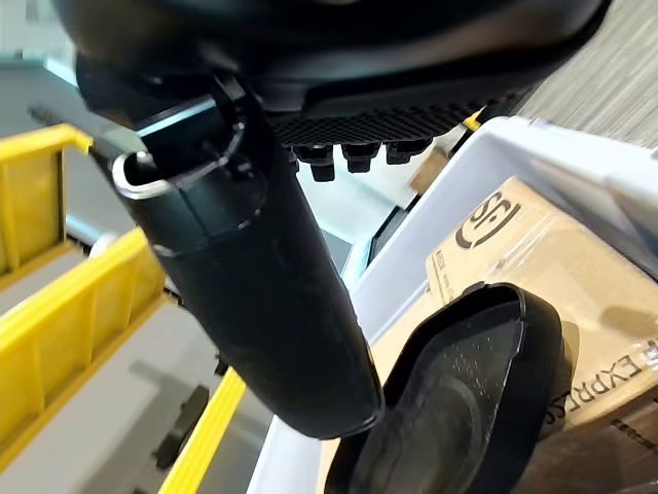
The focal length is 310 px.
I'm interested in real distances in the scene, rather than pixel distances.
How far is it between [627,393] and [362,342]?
0.112m

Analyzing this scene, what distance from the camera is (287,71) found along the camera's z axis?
0.156ft

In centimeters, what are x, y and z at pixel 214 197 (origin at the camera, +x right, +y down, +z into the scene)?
(-1.9, -1.0, 5.1)

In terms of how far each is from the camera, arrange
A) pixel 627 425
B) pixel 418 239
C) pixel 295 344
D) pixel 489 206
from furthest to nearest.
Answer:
pixel 418 239
pixel 489 206
pixel 627 425
pixel 295 344

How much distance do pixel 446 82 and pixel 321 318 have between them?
0.164 ft

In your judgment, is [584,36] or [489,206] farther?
[489,206]

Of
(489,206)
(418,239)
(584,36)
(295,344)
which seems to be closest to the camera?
(584,36)

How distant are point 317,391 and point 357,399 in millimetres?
13

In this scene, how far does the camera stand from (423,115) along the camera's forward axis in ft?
0.199

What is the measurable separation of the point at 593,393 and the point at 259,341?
0.459 ft

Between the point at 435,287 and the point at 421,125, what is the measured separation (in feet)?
0.806

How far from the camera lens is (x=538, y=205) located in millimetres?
221

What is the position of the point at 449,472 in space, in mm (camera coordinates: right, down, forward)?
(64, 113, 162)

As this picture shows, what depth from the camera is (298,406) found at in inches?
3.07

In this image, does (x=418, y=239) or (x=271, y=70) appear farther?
(x=418, y=239)

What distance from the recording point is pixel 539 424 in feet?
0.399

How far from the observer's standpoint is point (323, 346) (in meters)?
0.071

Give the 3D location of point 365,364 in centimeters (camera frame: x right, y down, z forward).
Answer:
(1.0, 2.9, 8.3)

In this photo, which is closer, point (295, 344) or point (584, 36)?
point (584, 36)

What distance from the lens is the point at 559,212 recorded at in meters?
0.199

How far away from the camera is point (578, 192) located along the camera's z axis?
0.207 m

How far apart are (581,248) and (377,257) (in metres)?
0.258

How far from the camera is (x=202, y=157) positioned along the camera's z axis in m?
0.051
